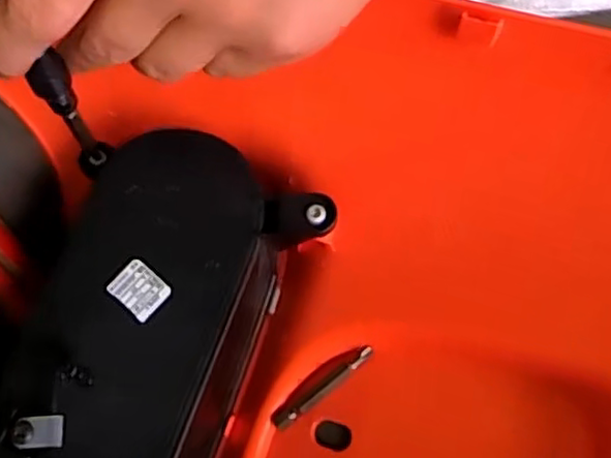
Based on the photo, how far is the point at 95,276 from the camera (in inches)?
9.99

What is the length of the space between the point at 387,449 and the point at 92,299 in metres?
0.123

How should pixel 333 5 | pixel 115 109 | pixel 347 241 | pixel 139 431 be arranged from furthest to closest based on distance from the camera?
pixel 115 109, pixel 347 241, pixel 139 431, pixel 333 5

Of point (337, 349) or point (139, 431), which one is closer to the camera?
point (139, 431)

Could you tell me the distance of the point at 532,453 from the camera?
0.240 m

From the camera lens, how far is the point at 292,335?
11.37 inches

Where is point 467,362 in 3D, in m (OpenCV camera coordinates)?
(0.059, 0.048, 0.255)

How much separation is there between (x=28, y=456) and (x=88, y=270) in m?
0.066

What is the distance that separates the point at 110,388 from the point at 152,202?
2.72 inches

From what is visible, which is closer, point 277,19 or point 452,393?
point 277,19

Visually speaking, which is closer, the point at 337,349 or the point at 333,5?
the point at 333,5

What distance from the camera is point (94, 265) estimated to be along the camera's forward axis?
0.255 metres

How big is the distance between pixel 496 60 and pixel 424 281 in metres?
0.086

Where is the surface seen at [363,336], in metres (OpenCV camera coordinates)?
(0.023, 0.042, 0.277)

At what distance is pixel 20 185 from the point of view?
320 mm

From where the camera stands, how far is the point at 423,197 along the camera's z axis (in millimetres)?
257

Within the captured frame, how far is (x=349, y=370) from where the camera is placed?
278mm

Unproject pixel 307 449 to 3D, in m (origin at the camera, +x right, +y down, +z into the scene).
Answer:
(0.001, 0.088, 0.279)

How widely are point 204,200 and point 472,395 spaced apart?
0.397 feet

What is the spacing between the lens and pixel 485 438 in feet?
0.815

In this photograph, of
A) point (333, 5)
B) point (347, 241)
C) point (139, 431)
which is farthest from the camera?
point (347, 241)

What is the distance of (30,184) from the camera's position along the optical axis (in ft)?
1.058

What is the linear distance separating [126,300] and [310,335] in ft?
0.251
